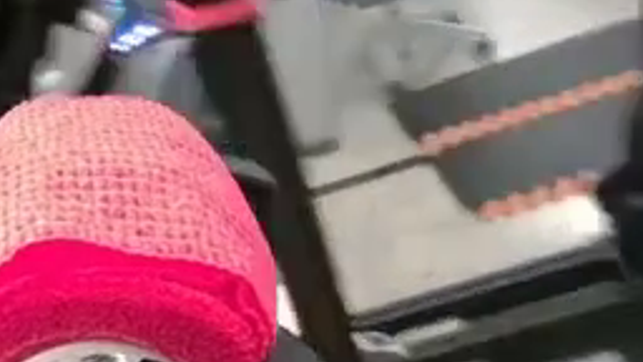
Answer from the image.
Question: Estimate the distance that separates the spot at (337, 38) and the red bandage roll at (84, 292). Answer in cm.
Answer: Roughly 349.4 centimetres in a straight line.

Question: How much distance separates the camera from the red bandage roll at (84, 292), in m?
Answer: That's 0.088 metres.

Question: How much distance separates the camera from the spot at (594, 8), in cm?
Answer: About 341.7 centimetres.

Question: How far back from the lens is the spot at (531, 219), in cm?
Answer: About 225.1 centimetres.

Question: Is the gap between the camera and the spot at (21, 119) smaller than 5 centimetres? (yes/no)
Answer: No

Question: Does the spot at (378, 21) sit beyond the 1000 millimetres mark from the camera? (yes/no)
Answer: Yes

